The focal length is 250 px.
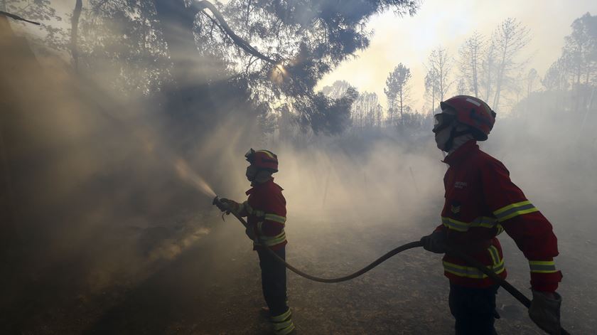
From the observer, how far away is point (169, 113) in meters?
9.75

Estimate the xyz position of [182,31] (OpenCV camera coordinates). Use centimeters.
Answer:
(-434, -506, 941)

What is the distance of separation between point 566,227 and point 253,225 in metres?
10.7

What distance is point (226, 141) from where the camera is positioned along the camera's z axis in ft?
37.3

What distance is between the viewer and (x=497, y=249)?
208cm

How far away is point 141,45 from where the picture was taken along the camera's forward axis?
1041cm

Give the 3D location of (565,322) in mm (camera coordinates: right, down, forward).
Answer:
(4120, 2392, 3893)

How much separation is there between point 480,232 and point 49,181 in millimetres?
8582

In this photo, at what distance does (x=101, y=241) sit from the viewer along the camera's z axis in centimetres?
587

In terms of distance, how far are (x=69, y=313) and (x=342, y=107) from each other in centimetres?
983

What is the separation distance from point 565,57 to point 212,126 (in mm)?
52451

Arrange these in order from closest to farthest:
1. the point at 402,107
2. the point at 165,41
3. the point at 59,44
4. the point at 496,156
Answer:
the point at 165,41
the point at 59,44
the point at 496,156
the point at 402,107

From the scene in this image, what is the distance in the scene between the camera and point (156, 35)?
994 centimetres

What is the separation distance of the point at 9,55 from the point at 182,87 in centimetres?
435

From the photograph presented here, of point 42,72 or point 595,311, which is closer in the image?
point 595,311

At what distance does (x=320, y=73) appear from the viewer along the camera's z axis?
33.9 ft

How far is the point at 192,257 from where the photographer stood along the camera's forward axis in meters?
6.37

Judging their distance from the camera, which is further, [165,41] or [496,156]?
[496,156]

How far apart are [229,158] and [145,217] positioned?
4597 mm

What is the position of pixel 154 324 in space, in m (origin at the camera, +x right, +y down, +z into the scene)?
(-2.21, 2.41, 3.86)

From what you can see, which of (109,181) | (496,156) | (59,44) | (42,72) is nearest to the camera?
(42,72)

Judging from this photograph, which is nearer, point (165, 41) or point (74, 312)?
point (74, 312)

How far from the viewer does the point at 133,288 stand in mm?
4805
